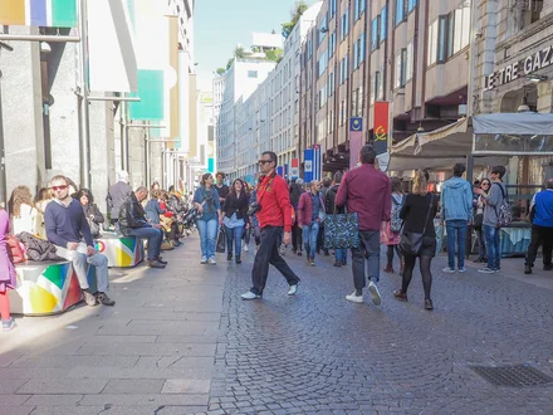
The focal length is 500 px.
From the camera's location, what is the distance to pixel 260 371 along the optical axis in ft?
13.3

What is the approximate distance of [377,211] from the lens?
6266 millimetres

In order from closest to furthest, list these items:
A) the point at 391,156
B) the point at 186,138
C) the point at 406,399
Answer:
the point at 406,399 < the point at 391,156 < the point at 186,138

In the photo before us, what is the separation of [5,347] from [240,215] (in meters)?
5.70

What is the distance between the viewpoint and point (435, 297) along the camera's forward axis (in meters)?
6.85

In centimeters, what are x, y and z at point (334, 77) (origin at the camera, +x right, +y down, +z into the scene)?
(479, -1063, 4093)

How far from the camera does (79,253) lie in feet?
19.6

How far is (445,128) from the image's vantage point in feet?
36.0

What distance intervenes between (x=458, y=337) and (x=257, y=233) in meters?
7.46

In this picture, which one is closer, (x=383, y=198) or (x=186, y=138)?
(x=383, y=198)

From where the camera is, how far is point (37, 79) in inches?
455

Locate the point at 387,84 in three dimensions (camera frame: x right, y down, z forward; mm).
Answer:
(5994, -6593, 26827)

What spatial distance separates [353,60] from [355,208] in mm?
30849

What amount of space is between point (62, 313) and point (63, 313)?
0.01m

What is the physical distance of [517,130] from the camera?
979cm

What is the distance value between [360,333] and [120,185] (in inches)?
279

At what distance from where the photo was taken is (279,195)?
21.8 feet

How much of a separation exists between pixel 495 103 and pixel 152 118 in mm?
11654

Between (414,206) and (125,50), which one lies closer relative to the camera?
(414,206)

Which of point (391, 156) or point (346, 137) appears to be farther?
point (346, 137)

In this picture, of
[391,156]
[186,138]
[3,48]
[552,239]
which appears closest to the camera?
[552,239]

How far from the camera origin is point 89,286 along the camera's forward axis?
6.32 metres

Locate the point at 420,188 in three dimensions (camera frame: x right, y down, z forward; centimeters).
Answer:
(181, -24, 625)
